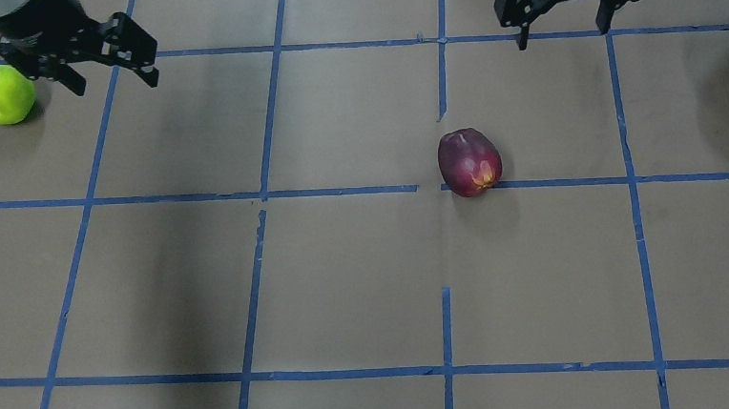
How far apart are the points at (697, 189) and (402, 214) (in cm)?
38.4
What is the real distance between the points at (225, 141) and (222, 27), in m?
0.200
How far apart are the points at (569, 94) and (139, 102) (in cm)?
61.5
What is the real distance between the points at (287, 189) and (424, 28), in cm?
31.6
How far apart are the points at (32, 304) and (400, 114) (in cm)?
53.6
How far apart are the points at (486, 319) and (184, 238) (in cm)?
40.7
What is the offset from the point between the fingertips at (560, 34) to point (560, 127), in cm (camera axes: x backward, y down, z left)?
-18.6, 8.1, -3.7
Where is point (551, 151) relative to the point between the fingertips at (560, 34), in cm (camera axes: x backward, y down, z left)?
-17.3, 11.5, -2.1
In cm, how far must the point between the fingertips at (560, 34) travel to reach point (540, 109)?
21.1
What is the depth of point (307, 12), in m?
1.020
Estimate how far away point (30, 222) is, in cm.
90.2
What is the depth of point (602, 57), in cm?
95.1
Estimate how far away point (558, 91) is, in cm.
93.8
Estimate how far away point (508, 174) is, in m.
0.886
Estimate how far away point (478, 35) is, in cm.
98.4
